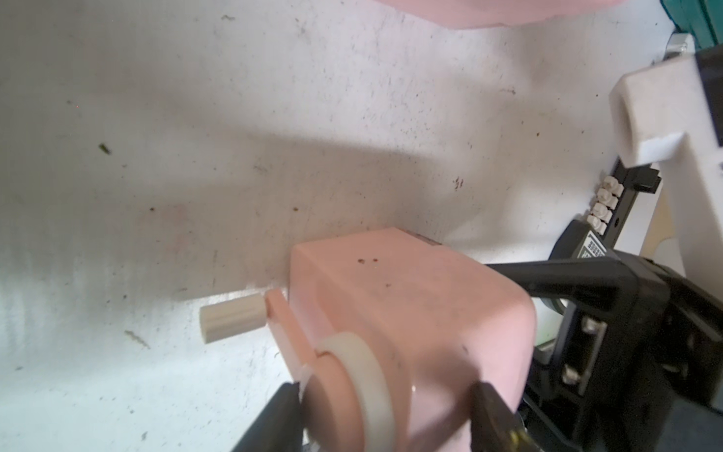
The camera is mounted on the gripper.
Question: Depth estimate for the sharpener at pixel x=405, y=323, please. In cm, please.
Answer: Around 8.8 centimeters

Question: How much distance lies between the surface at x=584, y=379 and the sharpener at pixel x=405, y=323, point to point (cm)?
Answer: Around 9.5 centimeters

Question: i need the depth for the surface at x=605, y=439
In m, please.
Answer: Around 0.114 meters

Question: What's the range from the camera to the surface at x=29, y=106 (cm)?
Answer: Around 8.7 centimeters

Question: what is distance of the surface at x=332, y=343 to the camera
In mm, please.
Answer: Around 90 millimeters

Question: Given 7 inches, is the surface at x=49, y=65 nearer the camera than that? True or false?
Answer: True

